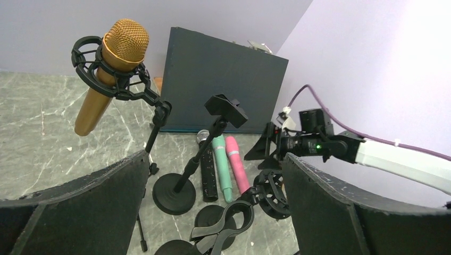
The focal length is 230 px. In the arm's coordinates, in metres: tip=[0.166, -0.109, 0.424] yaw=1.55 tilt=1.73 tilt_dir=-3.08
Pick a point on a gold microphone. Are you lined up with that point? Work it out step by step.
Gold microphone: at (126, 39)
Where the gripper would land if lowered straight down: below the image
Gap right in the image ≈ -0.103 m
Gap up in the image ≈ 0.158 m
Image right, in the arm's axes = (cos(yaw), sin(yaw)) = (cos(1.55), sin(1.55)) = (0.021, 1.000)
Image up, in the arm's axes = (-sin(yaw), cos(yaw)) = (-1.000, 0.021)
Move = gap right * image right + gap up * image up = -0.103 * (0.021, 1.000) + 0.158 * (-1.000, 0.021) = (-0.160, -0.100) m
New position = tip + move = (0.166, -0.109) + (-0.160, -0.100) = (0.006, -0.209) m
Distance to move = sqrt((-0.160)^2 + (-0.100)^2) = 0.189 m
Lined up (within 0.02 m)? 0.189 >= 0.02, so no
